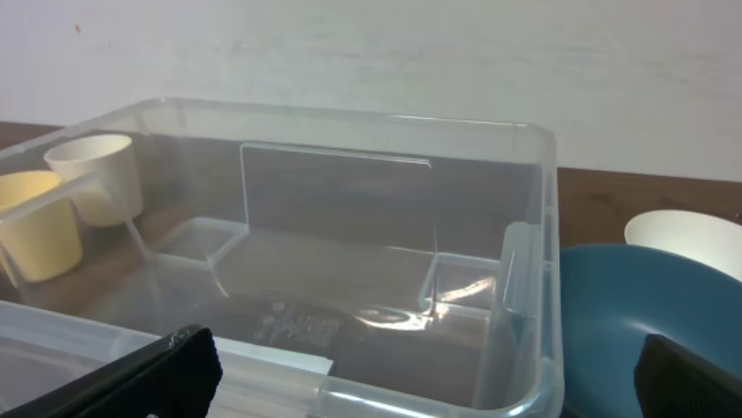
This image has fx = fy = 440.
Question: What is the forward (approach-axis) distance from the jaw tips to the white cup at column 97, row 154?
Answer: 288 mm.

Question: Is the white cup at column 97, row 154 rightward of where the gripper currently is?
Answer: No.

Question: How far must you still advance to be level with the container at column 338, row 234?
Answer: 312 mm.

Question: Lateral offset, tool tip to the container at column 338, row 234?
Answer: 83 mm to the left.

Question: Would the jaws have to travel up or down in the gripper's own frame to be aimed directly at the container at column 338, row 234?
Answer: Down.

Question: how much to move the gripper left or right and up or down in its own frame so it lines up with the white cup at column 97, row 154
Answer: 282 mm to the left and 45 mm down.

